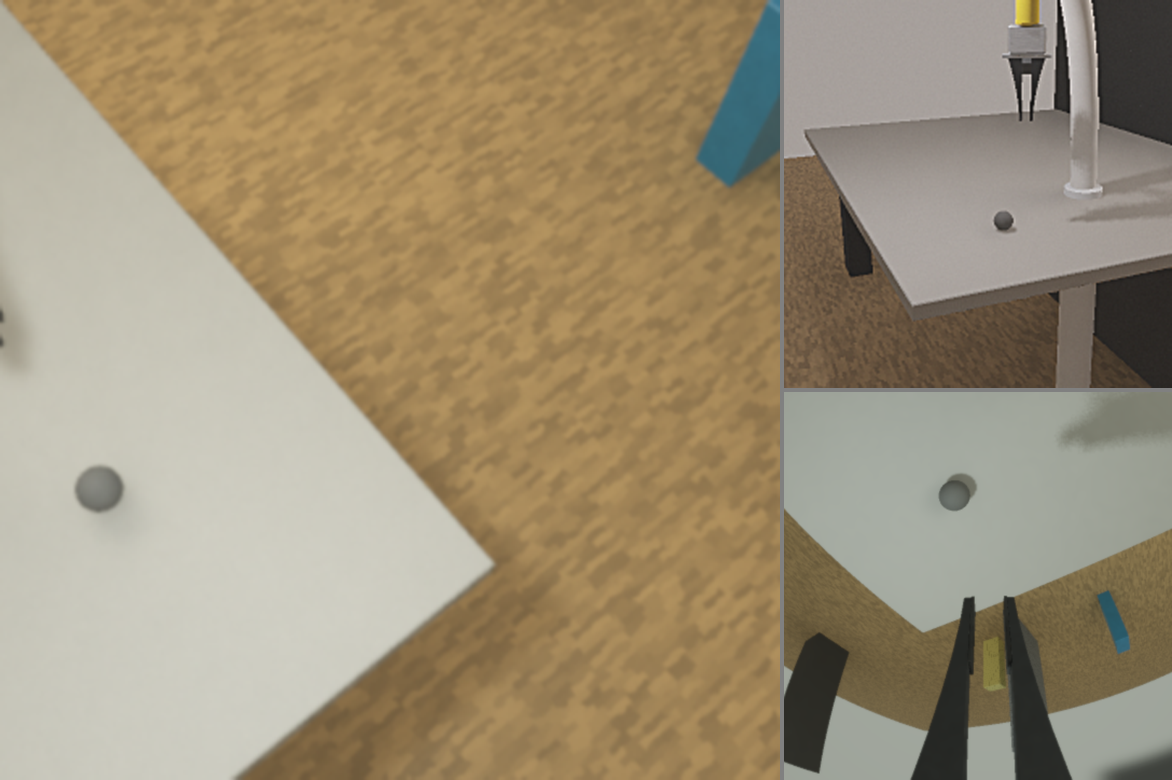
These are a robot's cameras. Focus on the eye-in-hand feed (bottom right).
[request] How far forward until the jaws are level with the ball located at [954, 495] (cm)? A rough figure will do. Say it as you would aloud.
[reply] eighteen centimetres
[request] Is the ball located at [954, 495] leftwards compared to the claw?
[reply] yes
